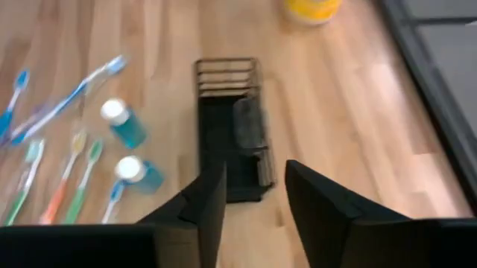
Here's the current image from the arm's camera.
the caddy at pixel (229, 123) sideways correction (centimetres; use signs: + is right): -2.2
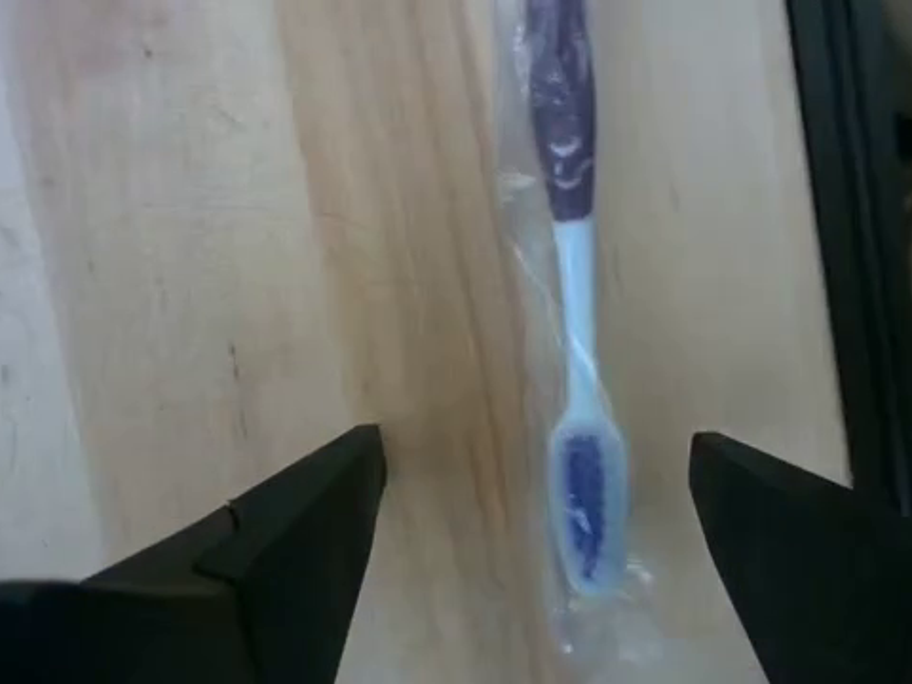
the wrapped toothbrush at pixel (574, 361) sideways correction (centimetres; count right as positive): 0.7
